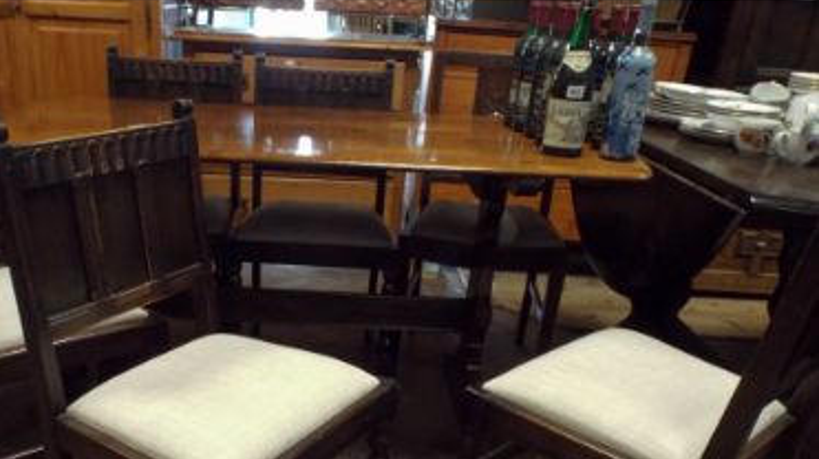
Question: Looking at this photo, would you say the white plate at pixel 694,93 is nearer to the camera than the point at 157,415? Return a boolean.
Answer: false

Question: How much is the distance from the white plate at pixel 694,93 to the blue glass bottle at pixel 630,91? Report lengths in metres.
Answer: Close to 0.49 m.

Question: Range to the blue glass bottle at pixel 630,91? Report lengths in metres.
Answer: The depth is 2.15 m.

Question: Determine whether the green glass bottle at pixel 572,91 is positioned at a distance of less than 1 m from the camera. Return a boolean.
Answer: false

